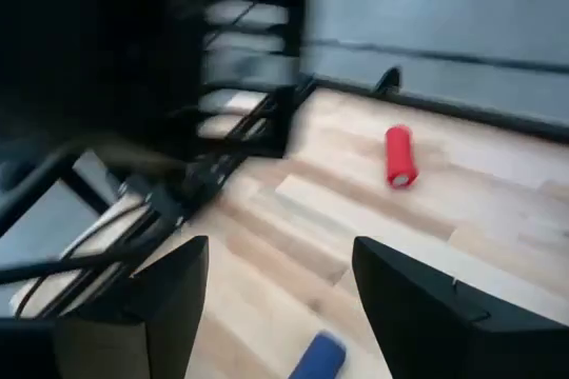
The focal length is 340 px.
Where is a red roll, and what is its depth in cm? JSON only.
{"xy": [401, 170], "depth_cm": 50.2}
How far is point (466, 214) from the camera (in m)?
0.464
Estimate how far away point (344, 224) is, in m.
0.518
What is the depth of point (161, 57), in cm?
9.2
